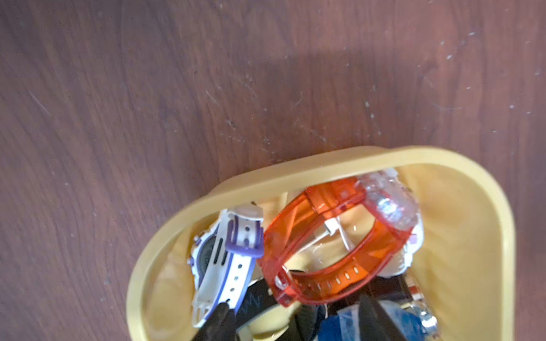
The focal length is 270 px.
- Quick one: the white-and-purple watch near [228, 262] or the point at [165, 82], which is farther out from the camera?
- The point at [165, 82]
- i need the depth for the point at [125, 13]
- Roughly 14.2 cm
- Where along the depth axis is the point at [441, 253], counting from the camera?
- Roughly 15.4 cm
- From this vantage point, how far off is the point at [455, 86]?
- Roughly 15.3 cm
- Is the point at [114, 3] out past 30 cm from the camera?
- No
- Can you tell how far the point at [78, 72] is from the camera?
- Roughly 15.1 cm
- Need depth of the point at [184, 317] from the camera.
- Roughly 14.4 cm
